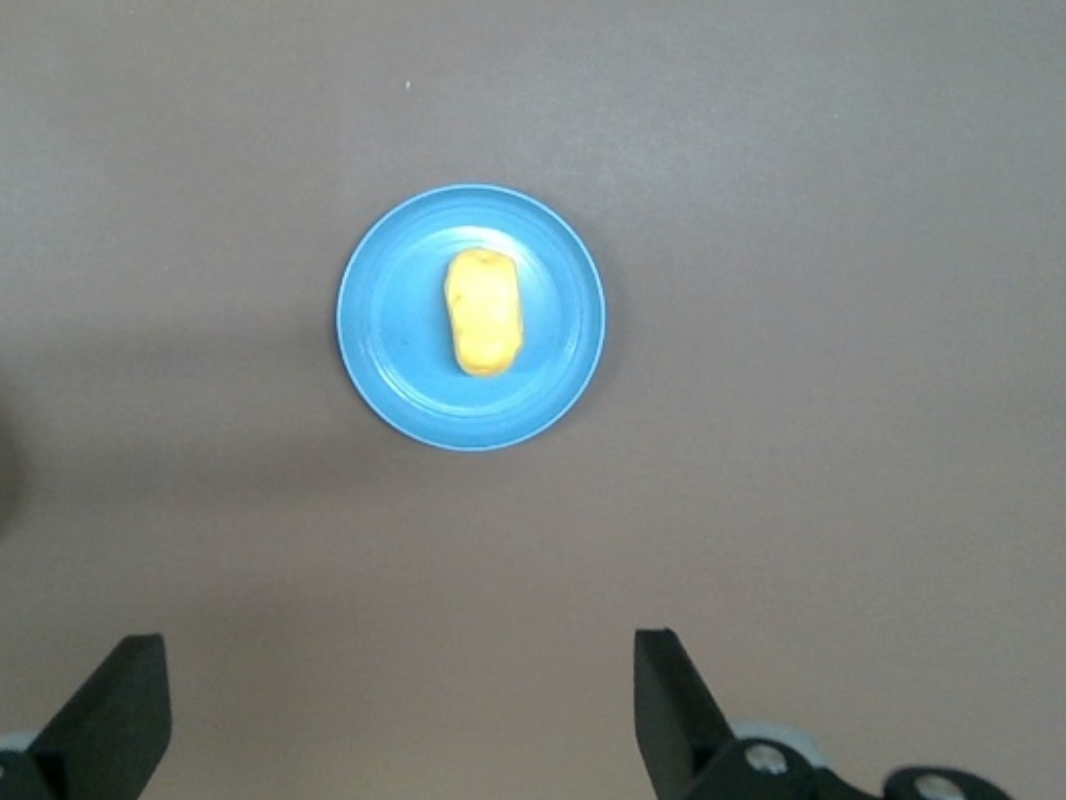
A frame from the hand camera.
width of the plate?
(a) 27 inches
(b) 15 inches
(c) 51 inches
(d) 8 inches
d
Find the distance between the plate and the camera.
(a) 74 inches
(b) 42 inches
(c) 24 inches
c
